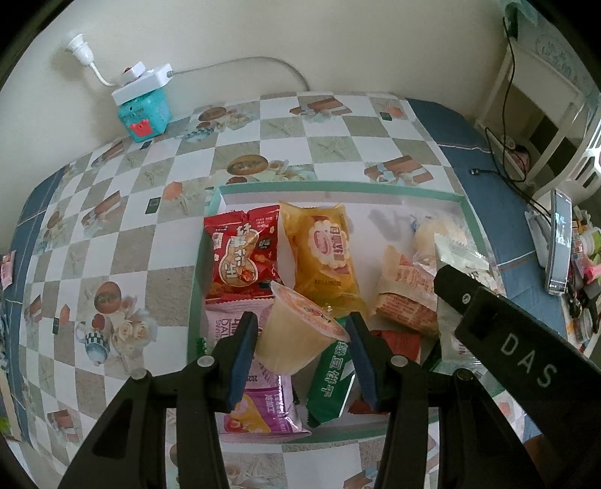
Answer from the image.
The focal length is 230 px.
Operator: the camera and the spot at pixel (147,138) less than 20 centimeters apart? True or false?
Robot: false
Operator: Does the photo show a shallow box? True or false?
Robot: true
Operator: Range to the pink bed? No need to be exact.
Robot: not in this picture
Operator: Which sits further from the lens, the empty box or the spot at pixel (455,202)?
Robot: not found
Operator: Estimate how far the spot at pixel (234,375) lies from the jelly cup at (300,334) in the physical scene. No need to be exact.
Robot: 3 centimeters
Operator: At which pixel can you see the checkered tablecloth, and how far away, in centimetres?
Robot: (123,211), 25 centimeters
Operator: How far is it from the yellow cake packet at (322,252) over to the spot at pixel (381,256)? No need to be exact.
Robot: 8 centimeters
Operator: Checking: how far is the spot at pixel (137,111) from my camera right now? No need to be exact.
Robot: 25 centimeters
